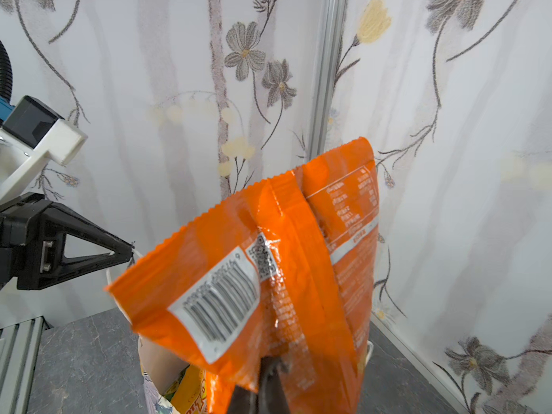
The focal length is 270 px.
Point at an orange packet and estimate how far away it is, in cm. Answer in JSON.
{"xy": [238, 293], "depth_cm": 8.2}
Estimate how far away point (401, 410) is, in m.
0.493
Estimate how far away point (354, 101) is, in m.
0.604
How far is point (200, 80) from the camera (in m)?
0.545
